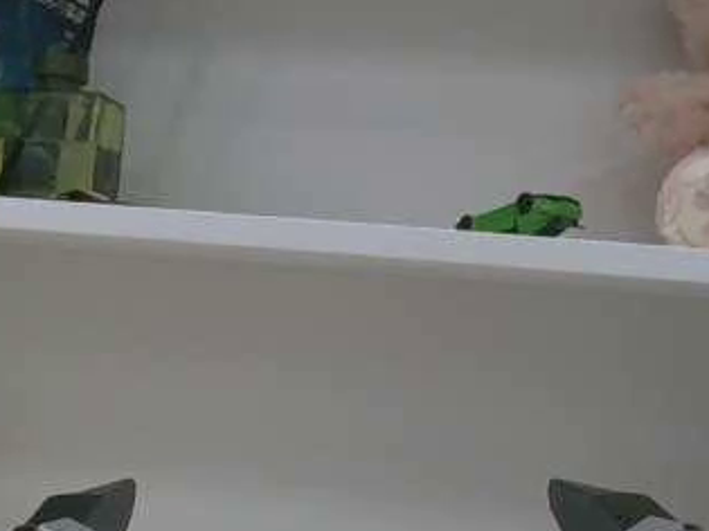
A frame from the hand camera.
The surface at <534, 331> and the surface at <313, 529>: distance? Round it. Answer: 24 centimeters
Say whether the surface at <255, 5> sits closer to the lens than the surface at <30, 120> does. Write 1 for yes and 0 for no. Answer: 0
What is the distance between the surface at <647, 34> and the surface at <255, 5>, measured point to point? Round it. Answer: 32 centimeters
